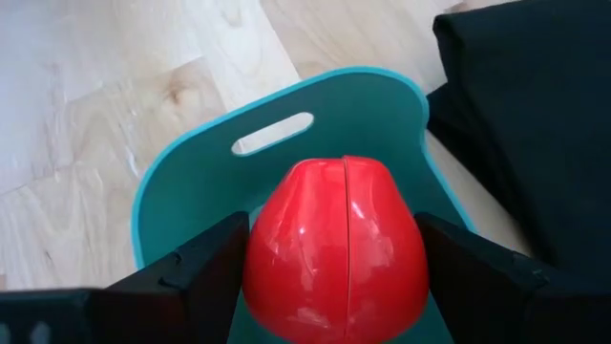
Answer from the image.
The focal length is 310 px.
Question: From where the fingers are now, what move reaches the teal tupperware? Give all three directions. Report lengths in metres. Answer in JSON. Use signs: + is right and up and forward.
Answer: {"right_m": -0.054, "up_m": 0.019, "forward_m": 0.005}

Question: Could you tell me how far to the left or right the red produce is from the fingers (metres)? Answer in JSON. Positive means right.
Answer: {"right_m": -0.003}

